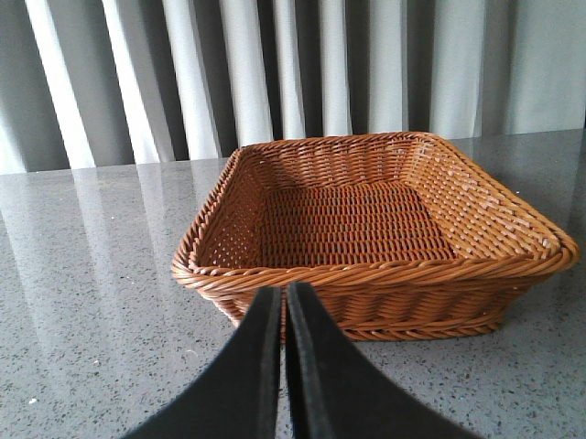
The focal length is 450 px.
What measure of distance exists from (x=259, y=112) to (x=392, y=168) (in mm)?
301

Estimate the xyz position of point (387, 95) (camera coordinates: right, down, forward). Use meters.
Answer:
(0.157, -0.173, 0.749)

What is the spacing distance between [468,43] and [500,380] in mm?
593

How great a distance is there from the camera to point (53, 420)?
260 millimetres

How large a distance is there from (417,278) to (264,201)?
0.294m

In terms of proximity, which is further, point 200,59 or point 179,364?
point 200,59

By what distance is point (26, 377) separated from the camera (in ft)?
0.969

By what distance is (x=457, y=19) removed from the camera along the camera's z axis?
0.703 metres

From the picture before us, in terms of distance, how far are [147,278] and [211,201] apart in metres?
0.094

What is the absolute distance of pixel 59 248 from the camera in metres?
0.484

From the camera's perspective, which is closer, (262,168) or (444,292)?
(444,292)

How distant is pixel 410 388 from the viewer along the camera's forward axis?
25.8 cm

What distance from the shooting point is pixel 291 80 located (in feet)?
2.447

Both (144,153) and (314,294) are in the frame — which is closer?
(314,294)

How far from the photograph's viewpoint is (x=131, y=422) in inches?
9.96

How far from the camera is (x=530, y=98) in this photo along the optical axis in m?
0.760

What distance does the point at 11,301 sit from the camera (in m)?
0.388

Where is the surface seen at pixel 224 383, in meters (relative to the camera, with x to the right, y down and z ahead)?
(-0.011, 0.028, 0.069)

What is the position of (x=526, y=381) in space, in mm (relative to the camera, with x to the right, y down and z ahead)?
(132, 103, 256)

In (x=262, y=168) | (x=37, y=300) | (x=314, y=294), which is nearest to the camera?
(x=314, y=294)

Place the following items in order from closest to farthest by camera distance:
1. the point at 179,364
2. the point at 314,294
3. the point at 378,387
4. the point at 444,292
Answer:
the point at 378,387 < the point at 314,294 < the point at 444,292 < the point at 179,364

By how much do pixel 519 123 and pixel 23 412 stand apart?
2.604 feet

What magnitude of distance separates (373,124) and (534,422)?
1.954 ft
